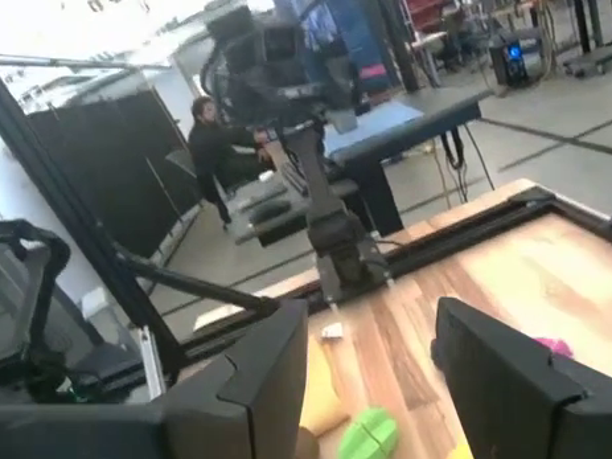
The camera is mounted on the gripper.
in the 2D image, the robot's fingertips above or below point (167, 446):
Above.
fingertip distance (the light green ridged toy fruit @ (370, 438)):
15 inches.
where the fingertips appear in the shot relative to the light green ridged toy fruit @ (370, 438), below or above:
Above.
